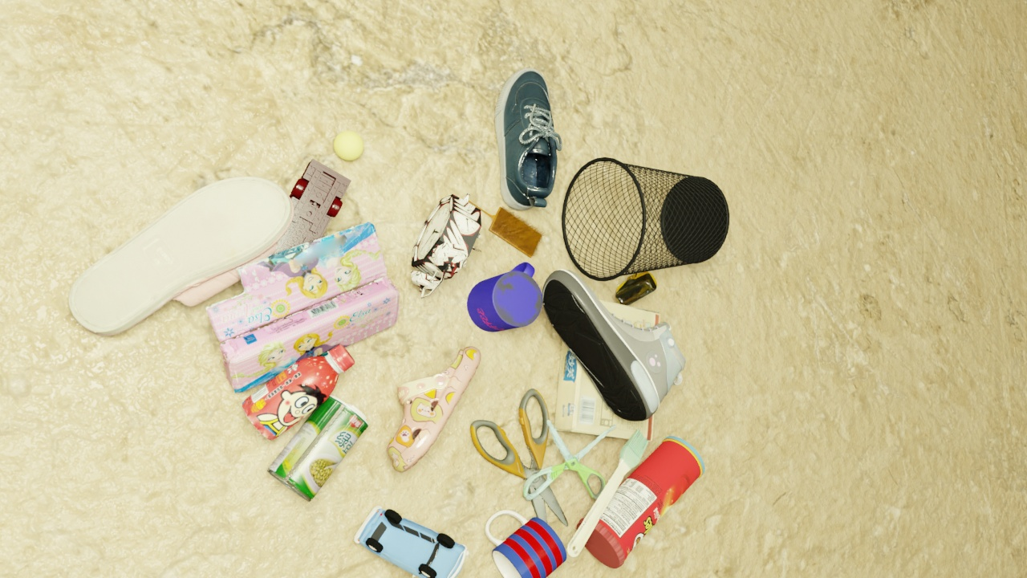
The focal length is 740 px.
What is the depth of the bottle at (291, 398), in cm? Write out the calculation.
Edge pixels: (252, 424), (350, 354)
Actual span across the line of sight ~ 14.8 cm
Span in the image = sqrt((350 - 252)**2 + (424 - 354)**2) = 120 px
Depth = focal length * actual span / span in the image = 740 * 14.8 / 120 = 91.3 cm
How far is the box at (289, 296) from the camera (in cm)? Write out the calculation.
Edge pixels: (217, 338), (385, 265)
Actual span across the line of sight ~ 22.6 cm
Span in the image = sqrt((385 - 217)**2 + (338 - 265)**2) = 183 px
Depth = focal length * actual span / span in the image = 740 * 22.6 / 183 = 91.4 cm
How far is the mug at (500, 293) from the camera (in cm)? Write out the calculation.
Edge pixels: (471, 319), (540, 288)
Actual span across the line of sight ~ 11.0 cm
Span in the image = sqrt((540 - 471)**2 + (319 - 288)**2) = 76 px
Depth = focal length * actual span / span in the image = 740 * 11.0 / 76 = 107.1 cm
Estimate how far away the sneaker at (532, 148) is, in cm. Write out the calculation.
Edge pixels: (523, 69), (536, 207)
Actual span across the line of sight ~ 21.0 cm
Span in the image = sqrt((536 - 523)**2 + (207 - 69)**2) = 139 px
Depth = focal length * actual span / span in the image = 740 * 21.0 / 139 = 111.8 cm
